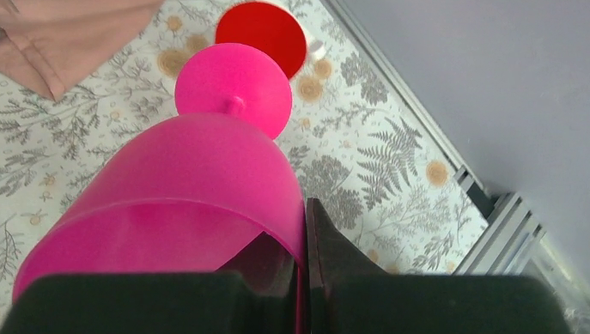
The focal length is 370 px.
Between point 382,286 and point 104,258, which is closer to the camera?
point 382,286

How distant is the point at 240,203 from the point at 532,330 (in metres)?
0.07

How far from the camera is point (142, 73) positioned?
0.45 metres

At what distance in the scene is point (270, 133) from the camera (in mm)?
240

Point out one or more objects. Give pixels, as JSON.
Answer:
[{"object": "pink wine glass", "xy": [193, 197]}]

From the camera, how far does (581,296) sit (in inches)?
23.94

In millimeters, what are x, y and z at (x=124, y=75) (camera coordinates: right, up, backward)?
(-202, 108, -443)

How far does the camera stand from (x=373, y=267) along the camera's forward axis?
0.264 feet

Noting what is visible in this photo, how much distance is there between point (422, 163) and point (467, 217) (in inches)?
4.43

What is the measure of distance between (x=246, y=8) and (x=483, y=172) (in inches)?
19.56

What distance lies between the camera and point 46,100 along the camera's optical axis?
412 millimetres

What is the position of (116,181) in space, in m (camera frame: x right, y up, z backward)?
(-0.046, -0.004, -0.097)

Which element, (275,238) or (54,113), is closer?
(275,238)

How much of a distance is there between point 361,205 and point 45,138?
15.15 inches

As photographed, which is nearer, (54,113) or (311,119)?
(54,113)

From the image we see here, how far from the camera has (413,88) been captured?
63.7 centimetres

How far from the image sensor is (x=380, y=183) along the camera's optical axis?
20.79 inches

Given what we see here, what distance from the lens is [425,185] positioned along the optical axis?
1.813 feet
